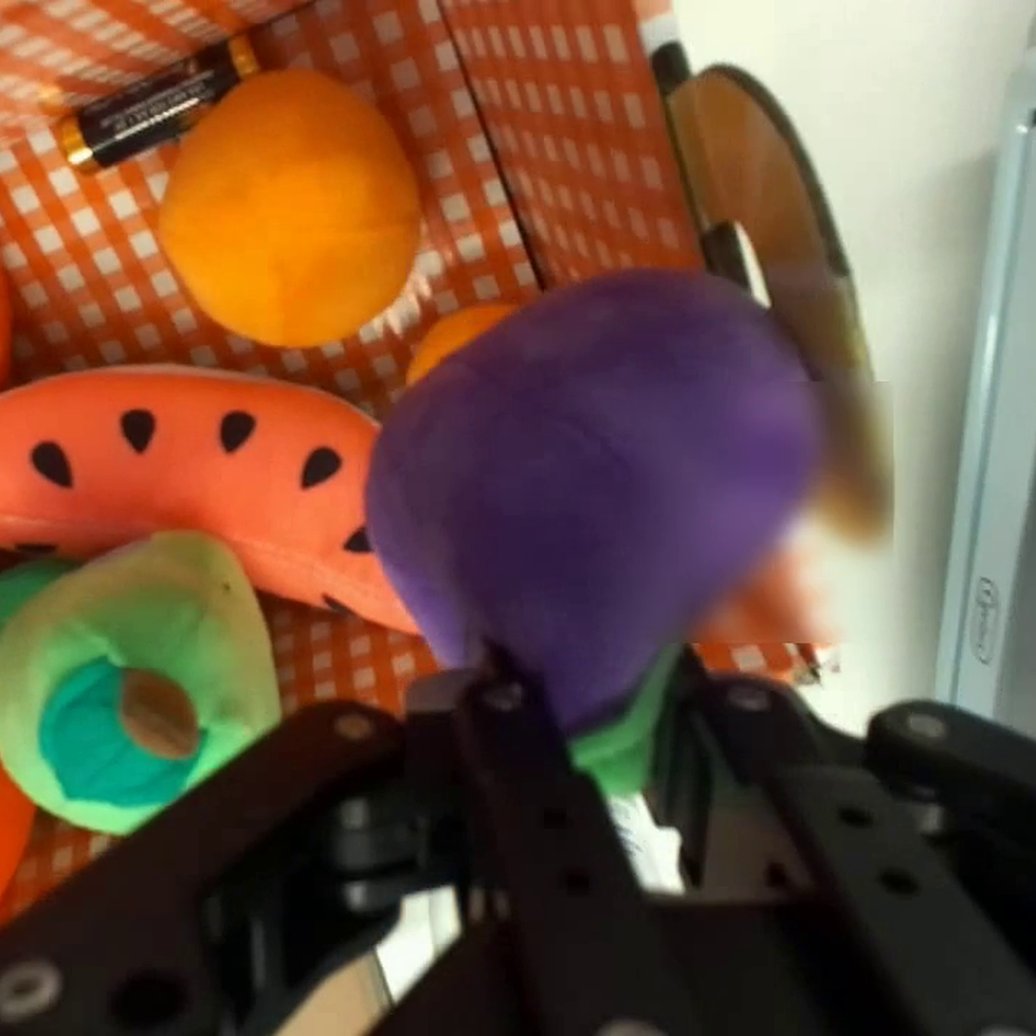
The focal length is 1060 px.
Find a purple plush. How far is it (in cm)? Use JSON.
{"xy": [599, 451], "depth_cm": 13.2}
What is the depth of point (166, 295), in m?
0.263
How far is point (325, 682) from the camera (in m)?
0.258
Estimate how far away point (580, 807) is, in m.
0.099
